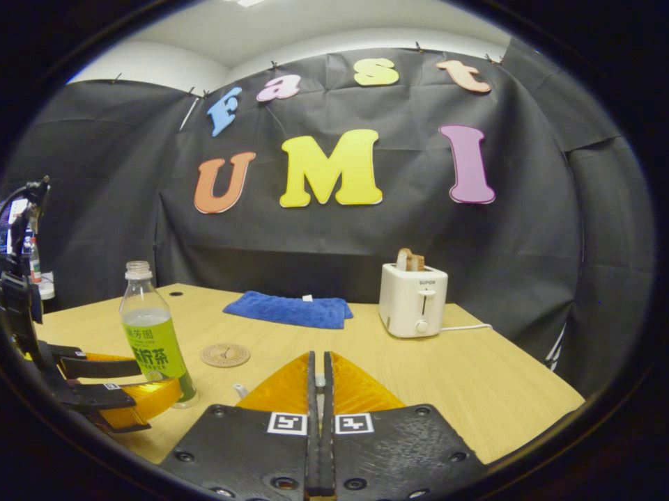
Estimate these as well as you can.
Given 30 in, is the coaster near (224,355) nearer the camera than that?
Yes

Is distance camera to the spot at pixel (439,165) smaller than 40 in?
Yes

Give the depth of the blue cloth near (288,310) relative to the camera.
About 22.7 in

The spot at pixel (207,354) is it farther from camera than the spot at pixel (200,233)?
No

Work out how far the spot at pixel (207,354) is from the spot at pixel (336,167).
About 28.1 in

